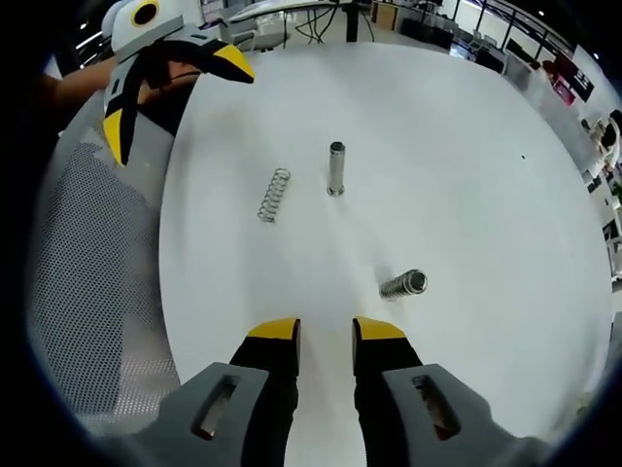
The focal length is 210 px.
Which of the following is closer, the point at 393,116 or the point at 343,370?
the point at 343,370

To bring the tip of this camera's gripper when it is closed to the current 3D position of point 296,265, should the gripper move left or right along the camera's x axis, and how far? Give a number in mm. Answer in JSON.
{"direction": "left", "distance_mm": 23}

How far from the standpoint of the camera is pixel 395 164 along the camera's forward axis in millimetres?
207

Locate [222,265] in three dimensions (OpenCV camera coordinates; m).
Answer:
(-0.087, 0.032, 0.170)

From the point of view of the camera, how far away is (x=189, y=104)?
0.293 m

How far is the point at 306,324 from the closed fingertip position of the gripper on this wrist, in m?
0.030

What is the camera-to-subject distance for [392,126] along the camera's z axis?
234 millimetres

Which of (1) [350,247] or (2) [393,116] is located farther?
(2) [393,116]

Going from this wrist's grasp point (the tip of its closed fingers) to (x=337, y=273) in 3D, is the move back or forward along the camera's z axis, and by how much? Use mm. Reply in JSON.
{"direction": "forward", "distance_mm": 39}

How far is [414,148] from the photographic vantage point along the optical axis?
0.219m

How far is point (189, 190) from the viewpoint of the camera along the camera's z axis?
0.205 meters

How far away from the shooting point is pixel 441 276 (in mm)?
159

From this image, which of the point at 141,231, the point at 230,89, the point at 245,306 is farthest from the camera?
the point at 230,89

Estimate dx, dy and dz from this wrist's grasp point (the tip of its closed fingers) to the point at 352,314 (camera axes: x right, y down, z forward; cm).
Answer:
(2.2, 0.5, 2.5)

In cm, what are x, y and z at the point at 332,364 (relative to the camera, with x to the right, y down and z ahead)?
(1.0, 10.4, 13.5)

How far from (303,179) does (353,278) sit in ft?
0.350

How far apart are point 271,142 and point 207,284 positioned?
6.73 inches

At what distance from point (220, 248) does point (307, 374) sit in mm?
133

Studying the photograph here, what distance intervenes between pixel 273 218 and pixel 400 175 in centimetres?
13.7

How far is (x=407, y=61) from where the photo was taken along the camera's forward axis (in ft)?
1.146

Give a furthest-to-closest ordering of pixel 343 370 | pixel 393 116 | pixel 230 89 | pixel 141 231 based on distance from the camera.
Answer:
pixel 230 89 → pixel 393 116 → pixel 141 231 → pixel 343 370

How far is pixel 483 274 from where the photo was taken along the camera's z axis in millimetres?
156

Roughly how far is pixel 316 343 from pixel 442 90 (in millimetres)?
469

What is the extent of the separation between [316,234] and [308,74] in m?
0.313

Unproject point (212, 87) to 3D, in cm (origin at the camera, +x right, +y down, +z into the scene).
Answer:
(-22.3, -29.7, 31.3)

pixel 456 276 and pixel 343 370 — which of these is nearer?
pixel 343 370

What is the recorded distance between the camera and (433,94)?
0.921 feet
